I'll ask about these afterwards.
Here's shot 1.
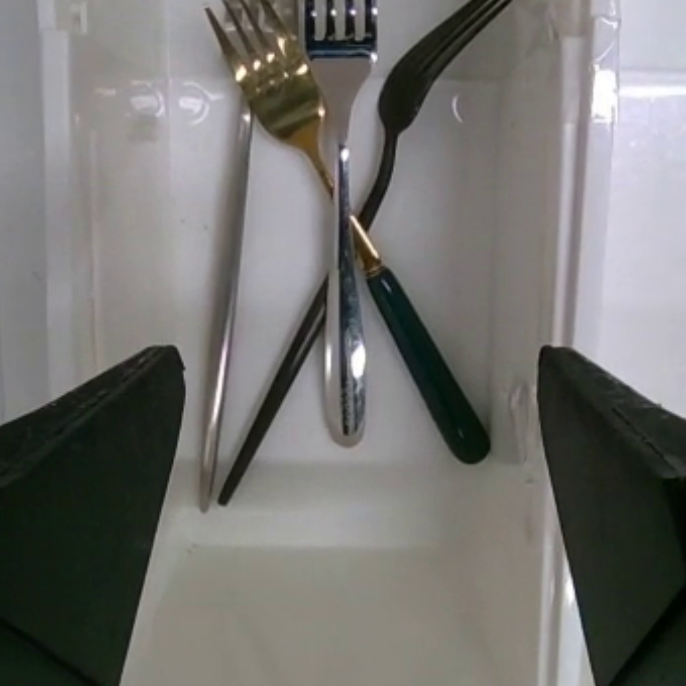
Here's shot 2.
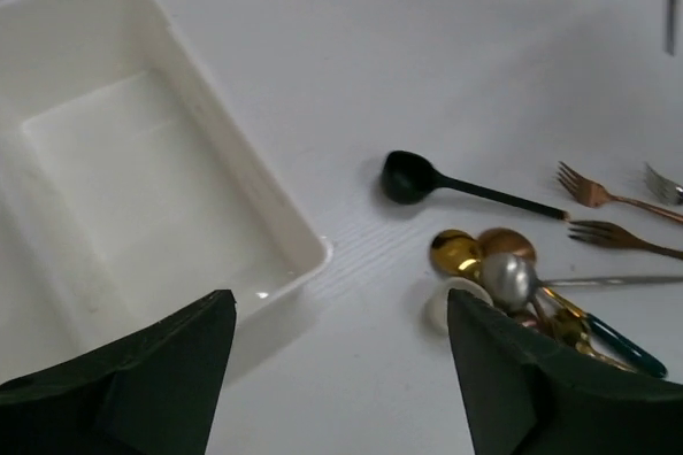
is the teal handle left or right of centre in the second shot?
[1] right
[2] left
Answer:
1
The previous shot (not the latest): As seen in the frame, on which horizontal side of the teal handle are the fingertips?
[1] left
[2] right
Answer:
1
